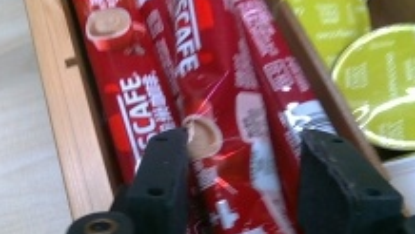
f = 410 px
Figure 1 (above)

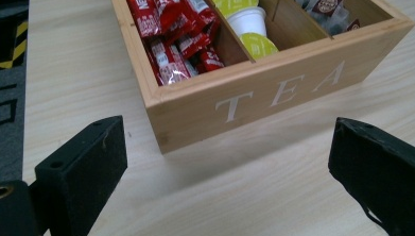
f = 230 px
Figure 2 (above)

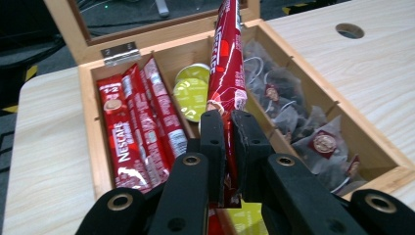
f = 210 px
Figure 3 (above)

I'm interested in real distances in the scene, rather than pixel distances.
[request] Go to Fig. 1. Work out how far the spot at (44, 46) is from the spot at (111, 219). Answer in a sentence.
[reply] I'd say 8.5 centimetres.
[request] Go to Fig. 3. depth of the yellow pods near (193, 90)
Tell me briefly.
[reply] Estimated at 24.0 centimetres.
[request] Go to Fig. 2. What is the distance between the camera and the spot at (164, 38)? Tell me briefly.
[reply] Around 19.8 centimetres.
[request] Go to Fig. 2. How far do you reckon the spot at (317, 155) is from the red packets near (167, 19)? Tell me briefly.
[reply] 17.1 centimetres or so.
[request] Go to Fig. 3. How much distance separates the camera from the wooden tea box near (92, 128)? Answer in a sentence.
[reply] Its depth is about 18.1 centimetres.
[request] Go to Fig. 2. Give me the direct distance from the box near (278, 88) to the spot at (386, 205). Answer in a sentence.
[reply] It's about 12.7 centimetres.
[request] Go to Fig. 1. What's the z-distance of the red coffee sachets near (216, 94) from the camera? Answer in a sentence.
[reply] The camera is 11.4 centimetres from the red coffee sachets near (216, 94).
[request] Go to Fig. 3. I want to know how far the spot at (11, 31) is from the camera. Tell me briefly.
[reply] Depth: 119.7 centimetres.
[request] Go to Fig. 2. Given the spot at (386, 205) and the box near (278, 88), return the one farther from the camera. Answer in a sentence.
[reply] That would be the box near (278, 88).
